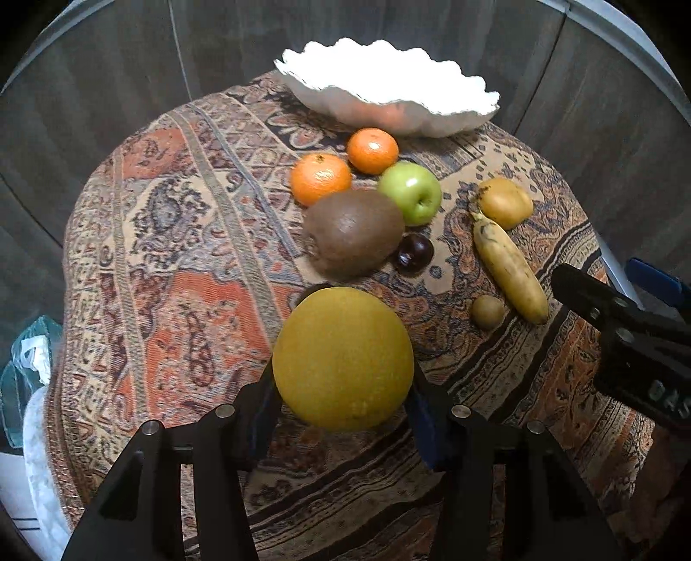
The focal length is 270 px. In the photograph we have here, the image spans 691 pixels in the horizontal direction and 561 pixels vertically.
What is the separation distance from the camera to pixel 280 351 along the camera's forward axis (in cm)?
9.1

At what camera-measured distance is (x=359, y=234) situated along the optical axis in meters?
0.14

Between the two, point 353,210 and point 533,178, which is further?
point 533,178

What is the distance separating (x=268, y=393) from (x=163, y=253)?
0.16m

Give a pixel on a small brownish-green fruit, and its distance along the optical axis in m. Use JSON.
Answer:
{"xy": [486, 311], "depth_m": 0.154}

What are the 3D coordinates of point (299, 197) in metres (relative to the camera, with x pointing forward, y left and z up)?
(0.186, 0.032, 0.071)

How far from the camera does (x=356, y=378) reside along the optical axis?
7.9 centimetres

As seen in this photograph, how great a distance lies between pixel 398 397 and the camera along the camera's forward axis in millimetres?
83

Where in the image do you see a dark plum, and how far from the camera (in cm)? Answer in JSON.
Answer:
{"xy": [414, 254], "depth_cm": 16.4}

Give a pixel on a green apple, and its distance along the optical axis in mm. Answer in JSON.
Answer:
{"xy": [410, 193], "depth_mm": 167}

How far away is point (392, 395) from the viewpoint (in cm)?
8.2

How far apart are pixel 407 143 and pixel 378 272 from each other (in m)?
0.18

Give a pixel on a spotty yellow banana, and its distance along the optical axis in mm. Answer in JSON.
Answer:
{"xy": [510, 268], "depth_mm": 165}

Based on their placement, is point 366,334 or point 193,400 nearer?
point 366,334

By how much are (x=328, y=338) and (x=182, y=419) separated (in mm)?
116

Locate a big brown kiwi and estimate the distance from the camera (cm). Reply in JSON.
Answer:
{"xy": [354, 231], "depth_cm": 14.1}

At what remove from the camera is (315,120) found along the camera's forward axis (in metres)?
0.27

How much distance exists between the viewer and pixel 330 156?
0.18 meters

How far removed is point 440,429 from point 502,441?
21 millimetres

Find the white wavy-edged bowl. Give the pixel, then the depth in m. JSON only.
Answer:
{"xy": [432, 116], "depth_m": 0.192}

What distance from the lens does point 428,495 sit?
11.3 cm

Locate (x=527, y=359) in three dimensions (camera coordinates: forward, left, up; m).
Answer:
(0.155, -0.134, -0.048)

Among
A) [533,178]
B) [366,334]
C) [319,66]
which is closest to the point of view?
[366,334]
